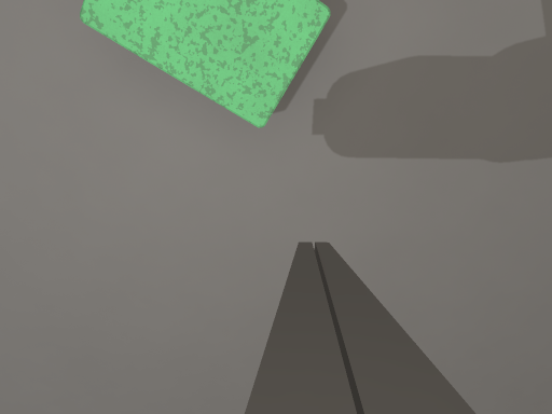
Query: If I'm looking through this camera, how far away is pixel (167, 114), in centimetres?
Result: 20.3 centimetres
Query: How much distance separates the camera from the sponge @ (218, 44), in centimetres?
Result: 15.9 centimetres
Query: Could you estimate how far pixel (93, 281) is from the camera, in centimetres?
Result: 25.9 centimetres
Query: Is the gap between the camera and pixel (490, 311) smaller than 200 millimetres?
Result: No
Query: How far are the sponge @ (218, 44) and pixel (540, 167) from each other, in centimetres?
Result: 20.5 centimetres
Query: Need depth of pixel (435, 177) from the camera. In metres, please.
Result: 0.219 metres
